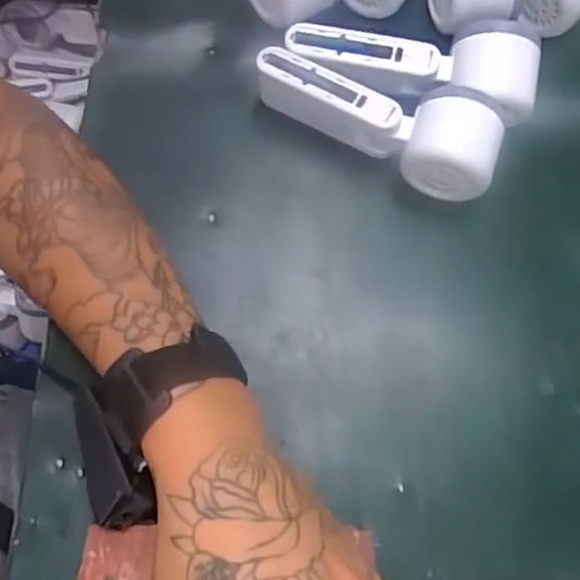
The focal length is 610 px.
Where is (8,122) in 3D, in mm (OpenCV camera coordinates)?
(-150, -90, 332)

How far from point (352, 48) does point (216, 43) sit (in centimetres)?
10.3

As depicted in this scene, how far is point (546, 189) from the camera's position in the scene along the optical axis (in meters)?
0.409

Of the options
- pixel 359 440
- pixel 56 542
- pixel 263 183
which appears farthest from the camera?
pixel 263 183

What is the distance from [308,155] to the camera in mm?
421

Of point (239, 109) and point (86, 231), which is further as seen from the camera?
point (239, 109)

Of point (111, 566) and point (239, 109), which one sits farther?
point (239, 109)

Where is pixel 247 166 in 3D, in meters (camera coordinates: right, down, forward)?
(-0.029, -0.086, 0.422)

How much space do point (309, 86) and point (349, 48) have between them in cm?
3.8

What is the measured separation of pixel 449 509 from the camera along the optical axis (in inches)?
14.21

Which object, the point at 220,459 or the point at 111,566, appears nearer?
the point at 220,459

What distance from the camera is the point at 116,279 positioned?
0.304 meters

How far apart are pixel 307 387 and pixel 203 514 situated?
0.446 feet

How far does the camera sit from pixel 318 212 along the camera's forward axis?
1.344ft

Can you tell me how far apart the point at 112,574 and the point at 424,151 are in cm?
29.0

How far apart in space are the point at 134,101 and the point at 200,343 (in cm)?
22.3

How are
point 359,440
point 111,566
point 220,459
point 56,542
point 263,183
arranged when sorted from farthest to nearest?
1. point 263,183
2. point 359,440
3. point 56,542
4. point 111,566
5. point 220,459

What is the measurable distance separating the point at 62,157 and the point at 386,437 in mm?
244

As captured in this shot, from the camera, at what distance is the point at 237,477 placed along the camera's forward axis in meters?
0.264

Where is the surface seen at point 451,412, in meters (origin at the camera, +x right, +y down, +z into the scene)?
(0.099, 0.074, 0.373)

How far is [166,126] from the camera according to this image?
43.2 cm

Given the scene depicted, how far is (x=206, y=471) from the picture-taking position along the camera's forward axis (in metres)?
0.262

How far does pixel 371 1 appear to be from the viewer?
438 mm
